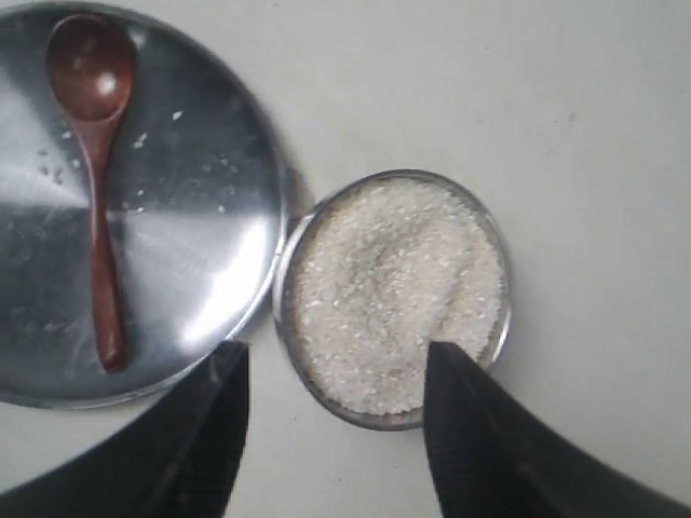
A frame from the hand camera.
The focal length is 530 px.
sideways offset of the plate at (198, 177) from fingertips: 80 mm to the left
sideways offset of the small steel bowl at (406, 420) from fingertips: 36 mm to the right
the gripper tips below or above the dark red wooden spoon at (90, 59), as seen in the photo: below
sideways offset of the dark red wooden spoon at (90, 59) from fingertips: 128 mm to the left
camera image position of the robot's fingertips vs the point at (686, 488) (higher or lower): higher
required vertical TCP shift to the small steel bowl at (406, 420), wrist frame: 122 mm down
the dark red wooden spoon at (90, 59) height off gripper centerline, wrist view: 61 mm up
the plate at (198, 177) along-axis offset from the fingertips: 194 mm
